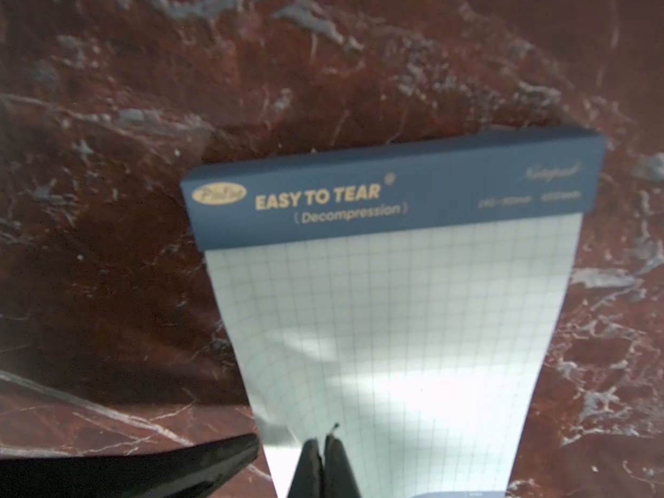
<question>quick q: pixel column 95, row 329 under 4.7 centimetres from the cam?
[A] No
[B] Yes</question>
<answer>A</answer>
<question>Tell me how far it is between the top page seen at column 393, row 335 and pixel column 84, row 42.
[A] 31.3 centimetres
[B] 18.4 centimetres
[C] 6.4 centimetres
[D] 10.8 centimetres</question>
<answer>D</answer>
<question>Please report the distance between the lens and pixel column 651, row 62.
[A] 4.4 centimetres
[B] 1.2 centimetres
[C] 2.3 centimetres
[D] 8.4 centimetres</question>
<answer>D</answer>
